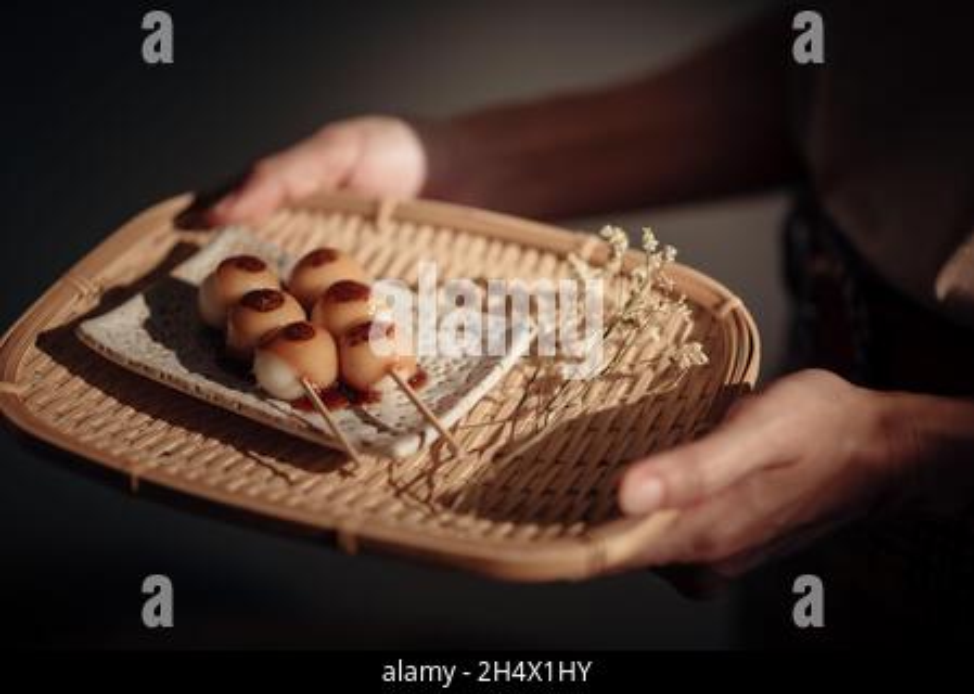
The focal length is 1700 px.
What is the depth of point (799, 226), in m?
0.73
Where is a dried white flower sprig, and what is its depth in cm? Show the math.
Position in the image: (621, 337)
Opposite edges: (510, 458), (675, 250)
Span in pixels = sqrt((675 - 510)^2 + (458 - 250)^2) = 265 px
Physical span: about 10.6 cm
Distance from the camera = focal length * physical span / span in pixels = 1700 * 10.6 / 265 = 68.0 cm
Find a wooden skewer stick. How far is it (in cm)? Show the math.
Position in the image: (330, 421)
Opposite edges: (302, 378), (359, 463)
Span in pixels = sqrt((359 - 302)^2 + (463 - 378)^2) = 102 px
Physical span: about 3.8 cm
Distance from the camera = focal length * physical span / span in pixels = 1700 * 3.8 / 102 = 63.3 cm
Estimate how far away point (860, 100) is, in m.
0.69
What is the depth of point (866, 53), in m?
0.69
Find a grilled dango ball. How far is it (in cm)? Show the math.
Position in the image: (296, 361)
Opposite edges: (254, 374), (335, 345)
Span in pixels = sqrt((335 - 254)^2 + (374 - 345)^2) = 86 px
Physical span: about 3.2 cm
Distance from the camera = focal length * physical span / span in pixels = 1700 * 3.2 / 86 = 63.3 cm
